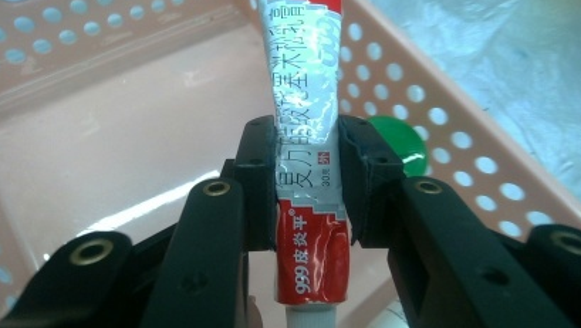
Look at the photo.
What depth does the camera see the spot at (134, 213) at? 17.6 cm.
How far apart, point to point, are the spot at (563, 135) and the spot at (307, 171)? 25.3 cm.
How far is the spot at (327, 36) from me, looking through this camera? 9.6 cm.
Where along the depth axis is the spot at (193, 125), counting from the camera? 20.2 cm.
